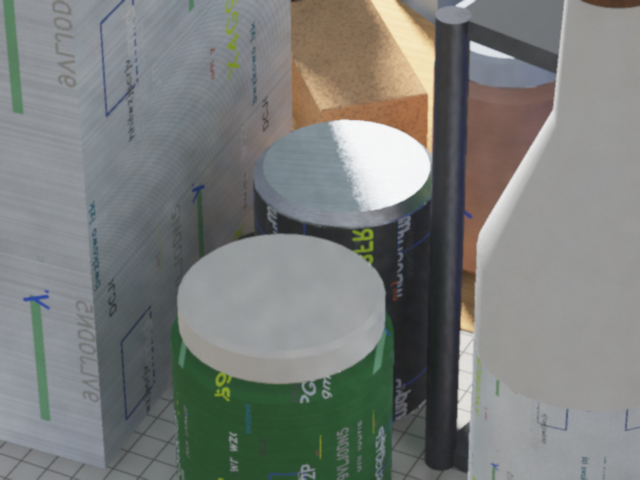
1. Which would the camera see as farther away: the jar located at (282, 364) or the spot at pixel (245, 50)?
spot at pixel (245, 50)
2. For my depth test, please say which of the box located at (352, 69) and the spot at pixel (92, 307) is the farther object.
box located at (352, 69)
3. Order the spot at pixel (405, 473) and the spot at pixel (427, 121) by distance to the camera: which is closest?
spot at pixel (405, 473)
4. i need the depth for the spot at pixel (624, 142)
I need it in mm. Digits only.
754
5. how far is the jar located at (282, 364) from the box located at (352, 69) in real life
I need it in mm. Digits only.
332
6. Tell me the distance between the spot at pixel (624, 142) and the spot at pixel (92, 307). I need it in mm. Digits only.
269
